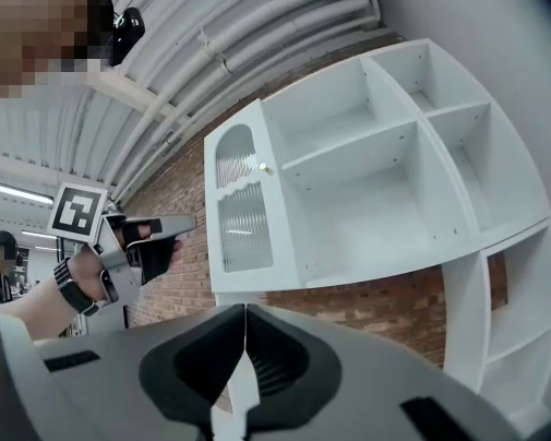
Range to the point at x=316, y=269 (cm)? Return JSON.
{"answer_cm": 54.2}

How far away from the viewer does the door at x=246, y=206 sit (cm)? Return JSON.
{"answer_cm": 49.6}

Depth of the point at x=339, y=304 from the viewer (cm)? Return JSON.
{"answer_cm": 60.1}

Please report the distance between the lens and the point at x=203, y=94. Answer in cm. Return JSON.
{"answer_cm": 93.2}

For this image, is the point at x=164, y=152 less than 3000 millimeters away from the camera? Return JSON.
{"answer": true}

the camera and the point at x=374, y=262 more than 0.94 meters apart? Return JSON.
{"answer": false}

